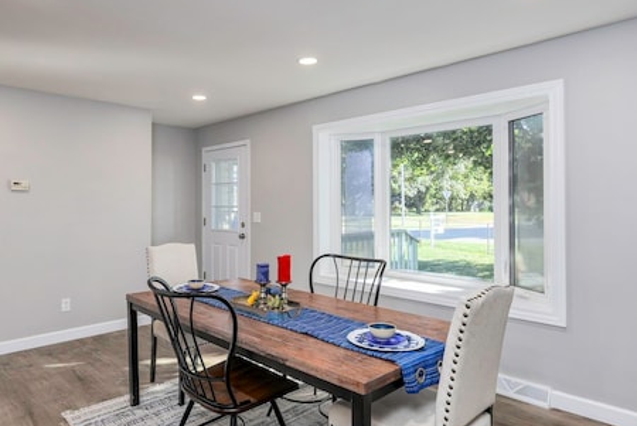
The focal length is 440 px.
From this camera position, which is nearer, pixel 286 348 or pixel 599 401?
pixel 286 348

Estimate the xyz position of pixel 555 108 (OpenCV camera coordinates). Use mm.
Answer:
(1463, -659, 2906)

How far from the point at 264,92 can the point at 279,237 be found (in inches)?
59.7

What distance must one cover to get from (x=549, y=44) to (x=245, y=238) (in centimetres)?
342

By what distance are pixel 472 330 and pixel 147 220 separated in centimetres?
381

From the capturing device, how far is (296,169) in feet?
14.7

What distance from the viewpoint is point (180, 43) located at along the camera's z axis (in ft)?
8.83

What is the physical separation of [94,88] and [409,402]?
349cm

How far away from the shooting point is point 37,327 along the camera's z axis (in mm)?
3774

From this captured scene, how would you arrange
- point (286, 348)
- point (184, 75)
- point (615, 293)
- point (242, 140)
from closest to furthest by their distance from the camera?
1. point (286, 348)
2. point (615, 293)
3. point (184, 75)
4. point (242, 140)

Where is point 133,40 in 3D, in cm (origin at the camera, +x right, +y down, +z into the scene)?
(-116, -108, 261)

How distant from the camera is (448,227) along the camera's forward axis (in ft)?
12.4

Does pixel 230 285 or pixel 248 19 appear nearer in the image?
pixel 248 19

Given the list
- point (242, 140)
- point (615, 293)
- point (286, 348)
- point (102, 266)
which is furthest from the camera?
point (242, 140)

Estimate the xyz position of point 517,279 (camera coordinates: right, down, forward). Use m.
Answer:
(1.40, 0.47, 3.33)

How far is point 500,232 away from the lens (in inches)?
132

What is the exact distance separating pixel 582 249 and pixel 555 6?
4.66 feet

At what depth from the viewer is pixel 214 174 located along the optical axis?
5.56 metres

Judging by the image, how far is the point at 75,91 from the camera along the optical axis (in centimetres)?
374

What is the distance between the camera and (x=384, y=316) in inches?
94.5

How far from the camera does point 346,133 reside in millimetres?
4239

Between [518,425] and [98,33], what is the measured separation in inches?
134

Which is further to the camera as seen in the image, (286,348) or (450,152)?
(450,152)
